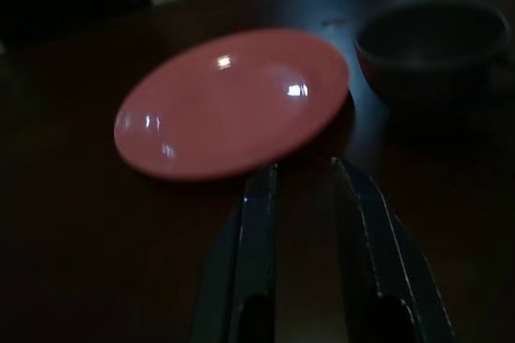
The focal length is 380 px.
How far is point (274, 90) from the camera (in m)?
0.346
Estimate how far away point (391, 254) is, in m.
0.070
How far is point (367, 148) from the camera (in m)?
0.271
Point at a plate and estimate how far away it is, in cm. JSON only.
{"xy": [293, 77], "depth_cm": 35.2}
